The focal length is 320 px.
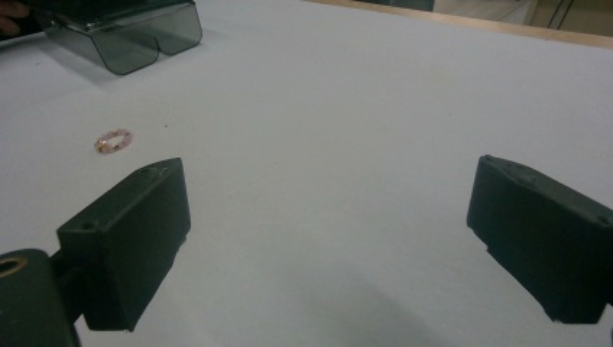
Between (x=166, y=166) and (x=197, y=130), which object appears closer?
(x=166, y=166)

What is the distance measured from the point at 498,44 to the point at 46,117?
438 mm

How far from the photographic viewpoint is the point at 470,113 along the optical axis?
0.759 ft

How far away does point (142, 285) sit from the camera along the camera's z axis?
7.0 cm

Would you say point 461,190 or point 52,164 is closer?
point 461,190

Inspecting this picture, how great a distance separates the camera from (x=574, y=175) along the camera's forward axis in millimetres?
176

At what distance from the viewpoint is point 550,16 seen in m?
1.094

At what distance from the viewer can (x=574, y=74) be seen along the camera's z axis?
26.1 centimetres

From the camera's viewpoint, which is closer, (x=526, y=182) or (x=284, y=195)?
(x=526, y=182)

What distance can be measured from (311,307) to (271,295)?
0.019m

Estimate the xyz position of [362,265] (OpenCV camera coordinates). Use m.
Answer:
(0.026, 0.043, 0.145)

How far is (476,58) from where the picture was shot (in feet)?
0.987

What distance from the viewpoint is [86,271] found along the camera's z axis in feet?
0.198

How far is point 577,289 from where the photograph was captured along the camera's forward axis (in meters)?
0.067

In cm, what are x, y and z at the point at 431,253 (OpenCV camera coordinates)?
(5.9, 3.8, 14.7)

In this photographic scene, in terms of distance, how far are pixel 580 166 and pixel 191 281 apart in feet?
0.728

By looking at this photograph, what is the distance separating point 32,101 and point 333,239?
0.332 meters
